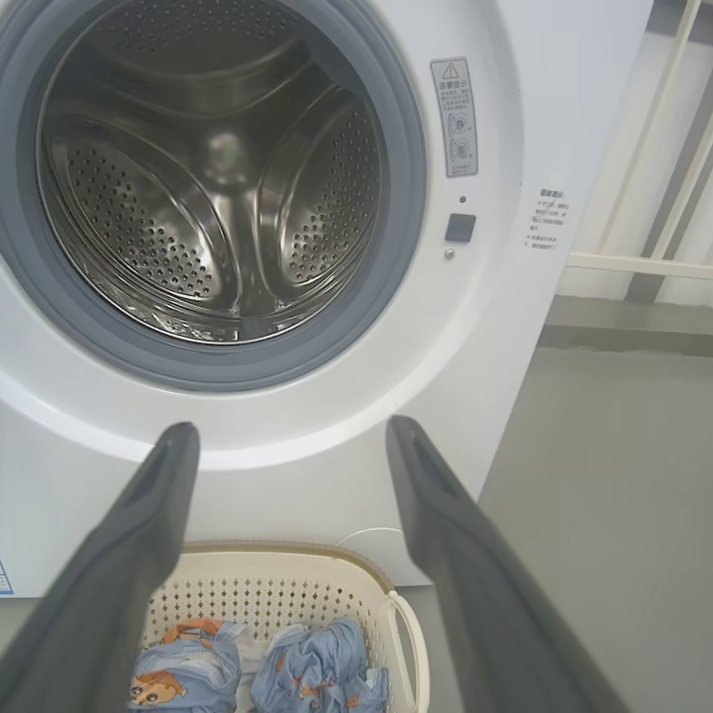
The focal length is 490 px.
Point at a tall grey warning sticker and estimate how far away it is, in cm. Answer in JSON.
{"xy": [453, 82], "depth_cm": 34.6}
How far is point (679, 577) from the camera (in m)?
0.692
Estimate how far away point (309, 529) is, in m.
0.537
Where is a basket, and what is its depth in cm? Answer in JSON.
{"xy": [268, 587], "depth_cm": 52.6}
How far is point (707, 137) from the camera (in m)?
1.268
